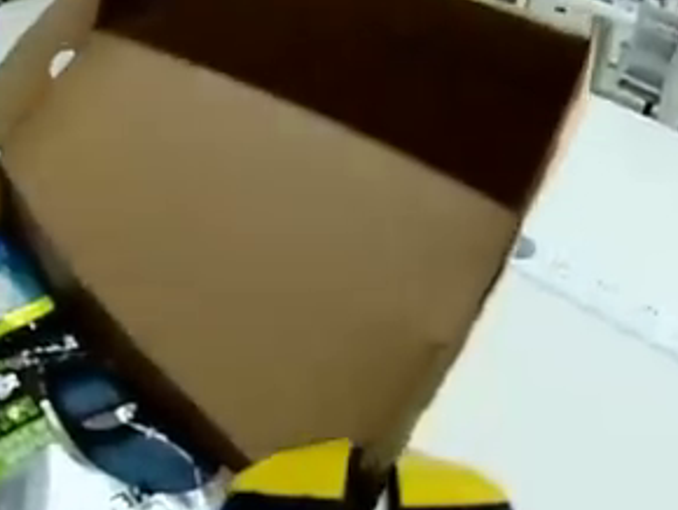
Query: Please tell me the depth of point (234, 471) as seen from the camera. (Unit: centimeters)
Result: 15.4 cm.
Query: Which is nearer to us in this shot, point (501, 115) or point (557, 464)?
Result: Point (501, 115).
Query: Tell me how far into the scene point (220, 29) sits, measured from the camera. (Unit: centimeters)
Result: 21.3 cm.
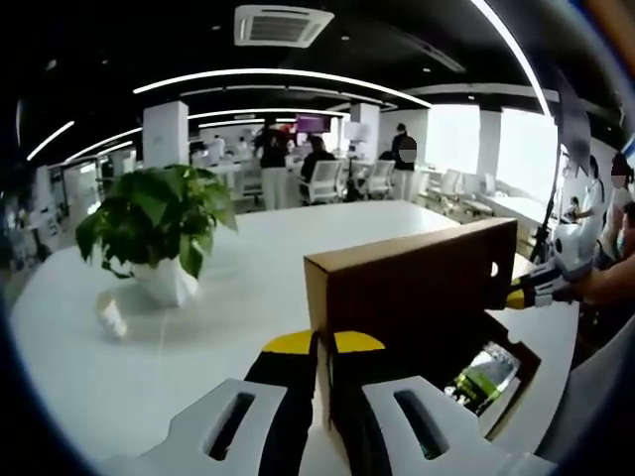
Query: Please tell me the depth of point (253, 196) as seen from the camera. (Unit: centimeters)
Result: 301.1 cm.
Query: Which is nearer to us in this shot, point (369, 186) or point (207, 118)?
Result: Point (369, 186).
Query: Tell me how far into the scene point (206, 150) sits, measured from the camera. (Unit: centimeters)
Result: 437.9 cm.
